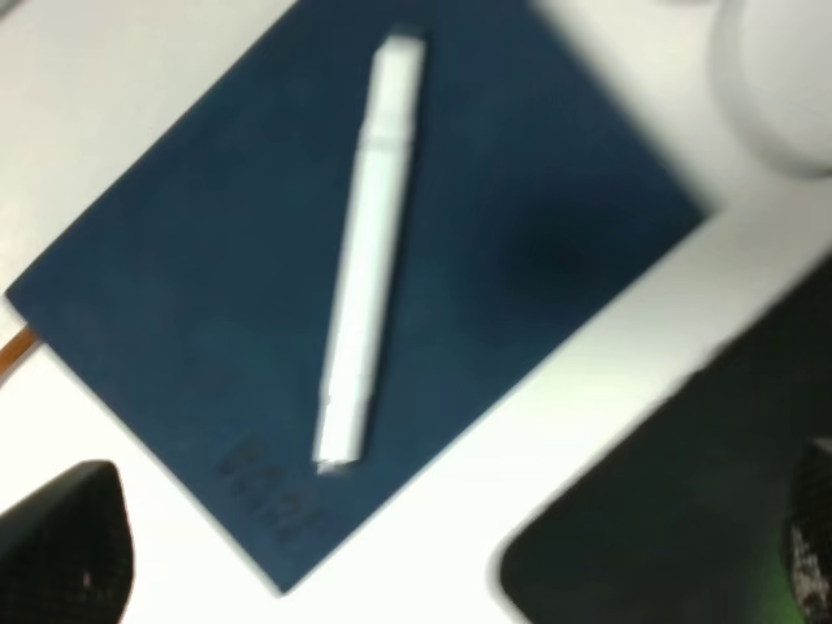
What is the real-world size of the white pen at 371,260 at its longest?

17 cm

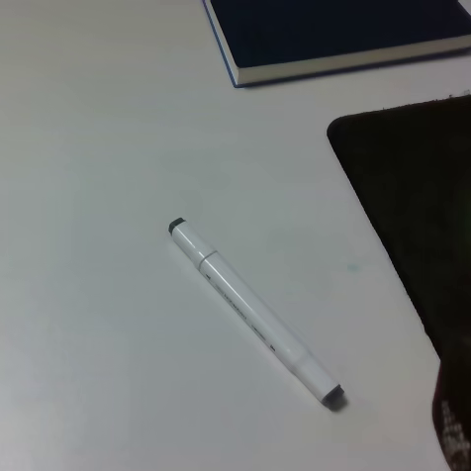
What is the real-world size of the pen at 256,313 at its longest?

16 cm

